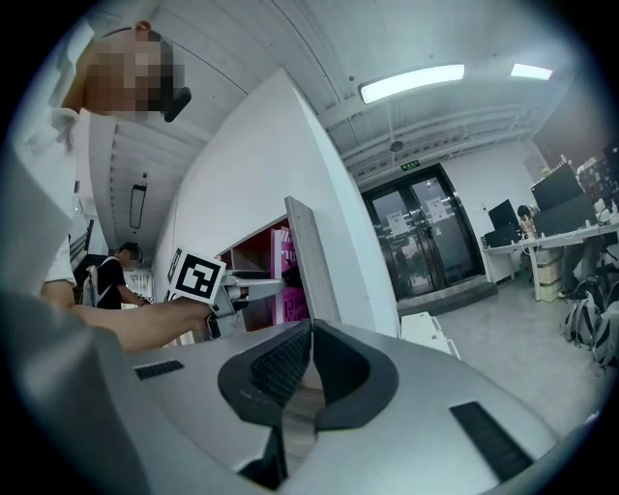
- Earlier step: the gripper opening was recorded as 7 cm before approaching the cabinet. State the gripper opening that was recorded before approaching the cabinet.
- The recorded gripper opening was 7 cm.
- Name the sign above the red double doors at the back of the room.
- The doors are dark, not red; a green sign is above them.
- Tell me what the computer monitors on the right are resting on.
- A white desk
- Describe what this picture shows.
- A fisheye view over a gripper shows a person's arm near an open cabinet with a bright pink item inside, in an office with desks, monitors, dark double doors and another person in the background.
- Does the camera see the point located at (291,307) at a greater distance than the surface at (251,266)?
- No
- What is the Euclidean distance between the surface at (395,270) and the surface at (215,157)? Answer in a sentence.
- My estimate is 318.7 centimetres.
